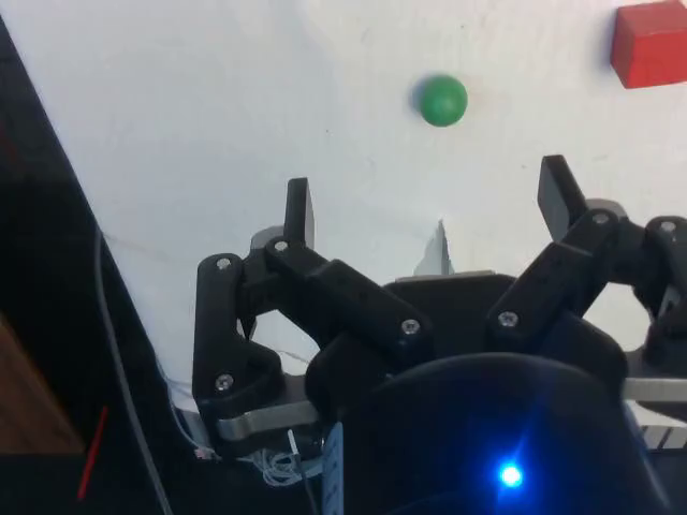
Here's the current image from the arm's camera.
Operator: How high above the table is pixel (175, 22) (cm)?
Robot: 0.0 centimetres
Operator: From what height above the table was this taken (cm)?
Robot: 52.5 centimetres
